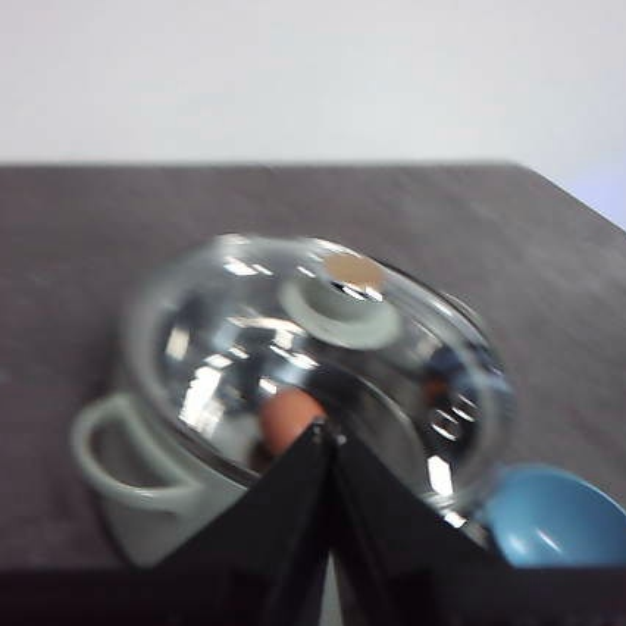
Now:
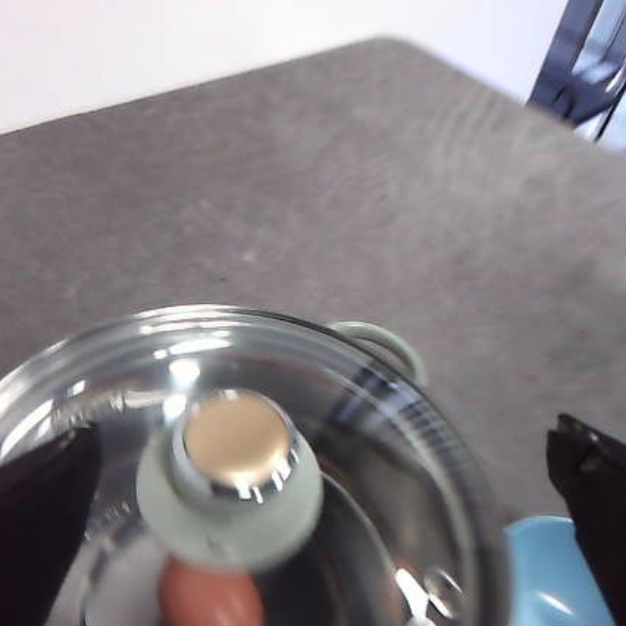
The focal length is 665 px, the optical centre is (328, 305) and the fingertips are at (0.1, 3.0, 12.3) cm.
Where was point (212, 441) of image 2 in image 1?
[339, 268]
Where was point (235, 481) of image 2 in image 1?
[346, 286]
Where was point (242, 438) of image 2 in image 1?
[355, 273]
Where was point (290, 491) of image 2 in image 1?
[375, 318]
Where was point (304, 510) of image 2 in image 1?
[378, 331]
